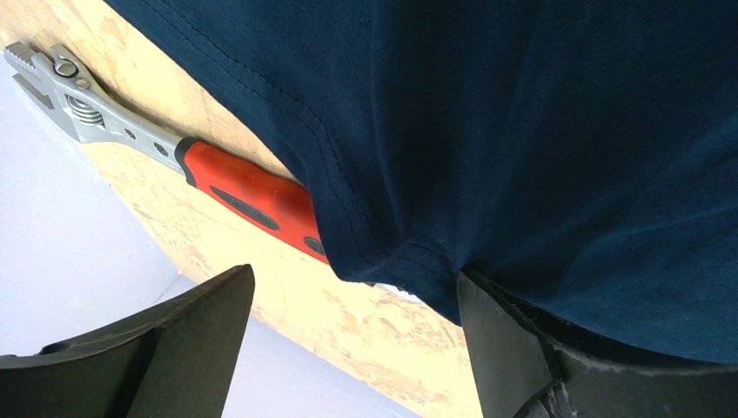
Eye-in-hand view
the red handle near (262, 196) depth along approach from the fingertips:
3.0 cm.
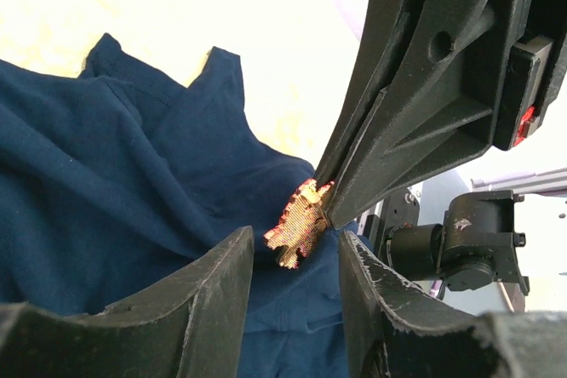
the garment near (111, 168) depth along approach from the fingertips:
4.8 cm.
